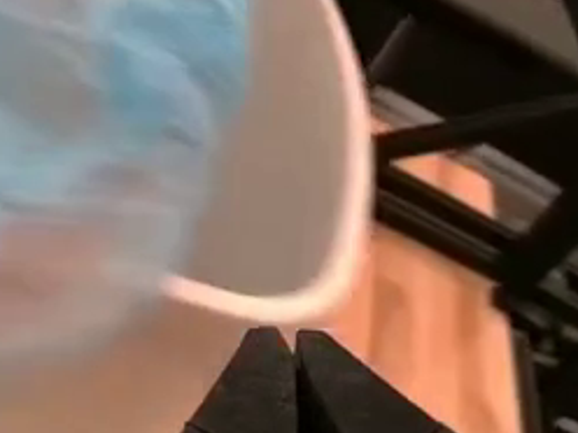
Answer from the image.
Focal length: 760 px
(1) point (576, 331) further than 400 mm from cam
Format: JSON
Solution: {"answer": true}
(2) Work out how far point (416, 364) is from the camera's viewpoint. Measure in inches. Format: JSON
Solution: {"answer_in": 23.5}
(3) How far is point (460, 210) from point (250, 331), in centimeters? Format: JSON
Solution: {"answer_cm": 66.8}
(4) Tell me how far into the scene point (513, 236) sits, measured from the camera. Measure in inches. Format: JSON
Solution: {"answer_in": 29.4}
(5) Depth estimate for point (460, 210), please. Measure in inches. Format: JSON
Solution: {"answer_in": 29.4}
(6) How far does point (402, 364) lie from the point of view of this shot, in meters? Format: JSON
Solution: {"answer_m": 0.588}
